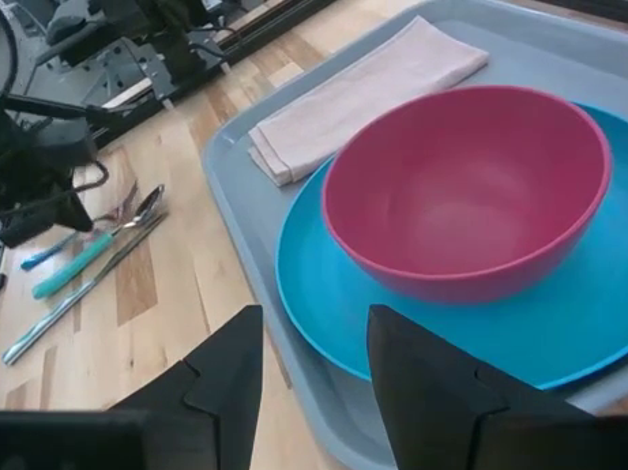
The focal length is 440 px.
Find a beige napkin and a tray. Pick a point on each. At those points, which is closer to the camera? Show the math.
Beige napkin: pixel (421, 63), depth ~ 45.4 cm
Tray: pixel (605, 67), depth ~ 34.8 cm
Compare the depths: 34.8 < 45.4
Answer: tray
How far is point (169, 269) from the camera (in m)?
0.437
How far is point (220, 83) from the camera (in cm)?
67.4
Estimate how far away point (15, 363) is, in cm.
44.7
